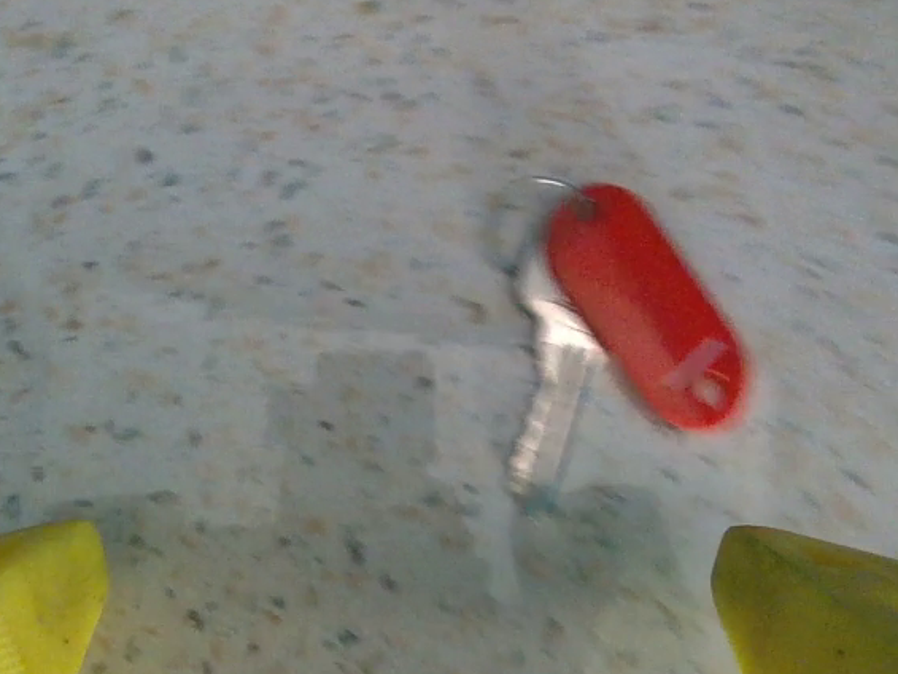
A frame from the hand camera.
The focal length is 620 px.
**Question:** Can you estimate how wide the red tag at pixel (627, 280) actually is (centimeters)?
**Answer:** 2.1

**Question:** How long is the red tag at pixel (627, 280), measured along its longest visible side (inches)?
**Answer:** 1.8

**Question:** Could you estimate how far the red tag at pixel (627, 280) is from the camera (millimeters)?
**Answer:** 108

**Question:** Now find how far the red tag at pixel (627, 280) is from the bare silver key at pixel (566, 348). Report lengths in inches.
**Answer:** 0.6

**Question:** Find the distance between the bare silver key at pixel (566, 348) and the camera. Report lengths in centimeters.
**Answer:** 11.1

